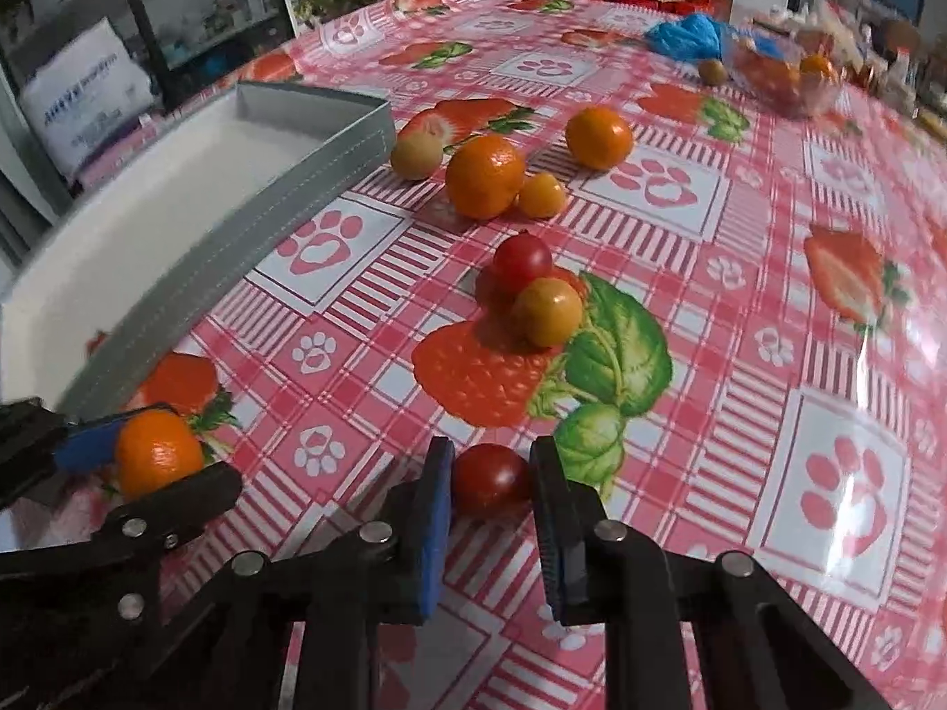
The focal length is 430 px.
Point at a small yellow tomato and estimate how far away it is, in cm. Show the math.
Pixel: (542, 195)
Opposite edges: (521, 188), (564, 208)
Span in pixels = √((564 - 521)² + (208 - 188)²) = 47 px
Real span ≈ 2.1 cm
Distance from the camera = focal length × real span / span in pixels = 430 × 2.1 / 47 = 19.2 cm
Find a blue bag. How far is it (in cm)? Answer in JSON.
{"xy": [684, 38], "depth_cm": 30.8}
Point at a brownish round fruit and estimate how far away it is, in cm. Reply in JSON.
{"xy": [418, 152], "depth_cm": 19.8}
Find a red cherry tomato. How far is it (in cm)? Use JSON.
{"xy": [490, 476], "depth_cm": 11.1}
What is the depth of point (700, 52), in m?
0.307
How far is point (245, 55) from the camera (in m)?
1.030
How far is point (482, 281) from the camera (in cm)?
17.0
